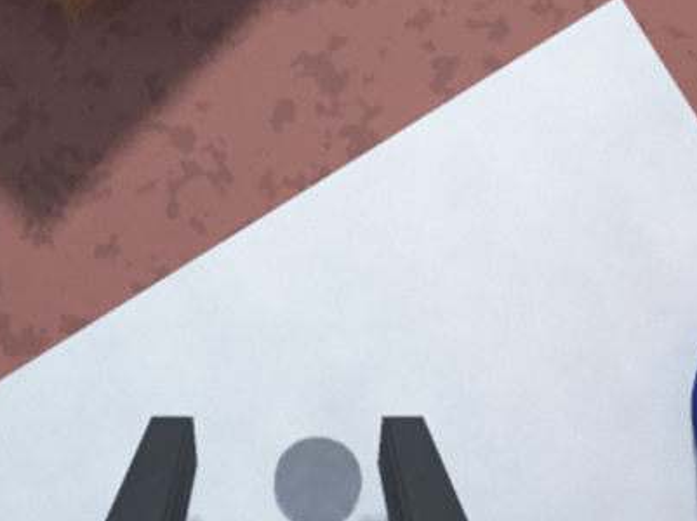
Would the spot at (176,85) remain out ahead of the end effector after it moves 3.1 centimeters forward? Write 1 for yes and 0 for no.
1
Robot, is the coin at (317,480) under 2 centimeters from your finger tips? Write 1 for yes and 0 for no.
0
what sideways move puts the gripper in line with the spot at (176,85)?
Left 29 millimeters.
